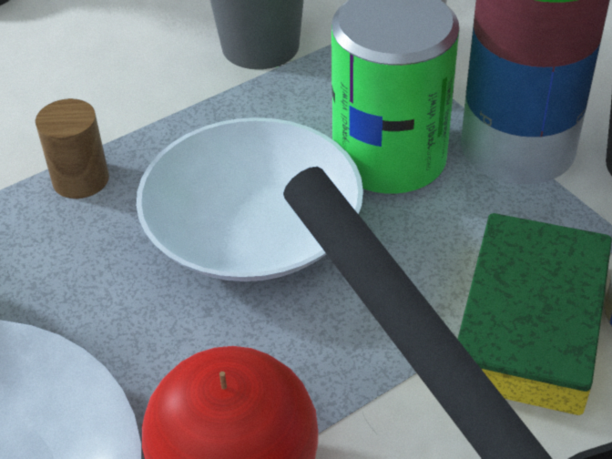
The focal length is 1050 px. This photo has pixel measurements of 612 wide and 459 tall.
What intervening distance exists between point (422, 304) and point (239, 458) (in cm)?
10.6

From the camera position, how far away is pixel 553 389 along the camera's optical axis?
53.4 cm

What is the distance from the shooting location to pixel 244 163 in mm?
670

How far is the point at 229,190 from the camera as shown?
0.662 meters

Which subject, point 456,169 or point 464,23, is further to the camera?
point 464,23

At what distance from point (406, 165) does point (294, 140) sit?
2.97 inches

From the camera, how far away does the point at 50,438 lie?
539mm

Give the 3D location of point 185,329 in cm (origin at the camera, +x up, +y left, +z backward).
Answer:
(-5.6, 6.8, -59.2)

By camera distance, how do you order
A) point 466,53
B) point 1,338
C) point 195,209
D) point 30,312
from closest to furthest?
point 1,338, point 30,312, point 195,209, point 466,53

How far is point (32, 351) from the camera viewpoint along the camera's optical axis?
55.9 cm

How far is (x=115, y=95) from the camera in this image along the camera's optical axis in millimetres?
738

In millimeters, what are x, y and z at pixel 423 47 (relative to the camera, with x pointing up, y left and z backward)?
(102, -66, -585)

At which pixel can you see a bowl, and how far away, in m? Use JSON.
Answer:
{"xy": [239, 198], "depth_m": 0.657}

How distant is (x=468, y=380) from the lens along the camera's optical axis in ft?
1.361

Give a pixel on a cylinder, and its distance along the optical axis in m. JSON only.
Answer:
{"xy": [72, 147], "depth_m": 0.636}

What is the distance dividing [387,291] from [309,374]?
0.477 ft

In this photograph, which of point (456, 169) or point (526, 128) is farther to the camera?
point (456, 169)

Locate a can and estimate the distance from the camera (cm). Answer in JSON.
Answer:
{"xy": [393, 89], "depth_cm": 59.5}

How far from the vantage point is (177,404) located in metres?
0.471

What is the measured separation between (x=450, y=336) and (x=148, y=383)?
0.204 metres
